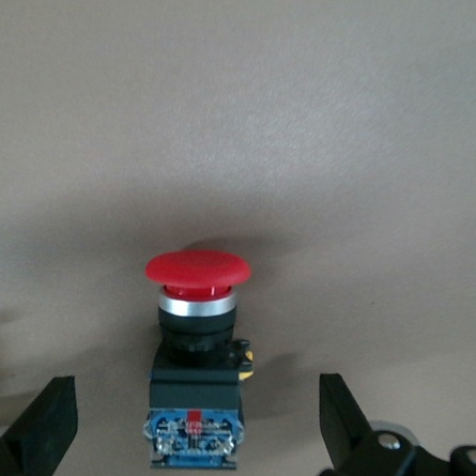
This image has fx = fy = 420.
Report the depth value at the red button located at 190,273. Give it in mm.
About 149 mm from the camera.
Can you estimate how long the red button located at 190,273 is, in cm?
It's 3.8 cm long.
